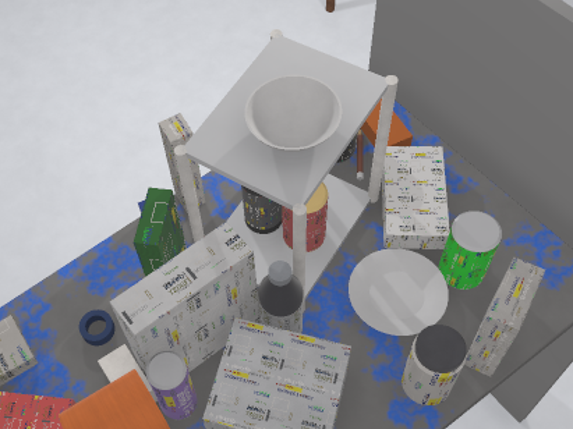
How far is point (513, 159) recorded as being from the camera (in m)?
1.25

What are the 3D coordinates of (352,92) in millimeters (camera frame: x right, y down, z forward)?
(83, -158, 1020)

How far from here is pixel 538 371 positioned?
1572 mm

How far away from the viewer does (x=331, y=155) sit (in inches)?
38.11

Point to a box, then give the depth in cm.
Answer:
(158, 230), 103.3 cm

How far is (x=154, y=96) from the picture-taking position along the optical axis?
2292mm

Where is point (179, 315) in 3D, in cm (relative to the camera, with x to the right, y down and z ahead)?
(-13.5, 12.7, 96.0)

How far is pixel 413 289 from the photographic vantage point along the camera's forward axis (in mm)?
1179

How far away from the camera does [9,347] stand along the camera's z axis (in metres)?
1.10

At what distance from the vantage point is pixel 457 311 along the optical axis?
116.5 centimetres

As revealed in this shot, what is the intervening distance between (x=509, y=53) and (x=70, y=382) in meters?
0.78

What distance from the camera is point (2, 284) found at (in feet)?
6.43

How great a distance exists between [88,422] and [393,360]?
0.56m
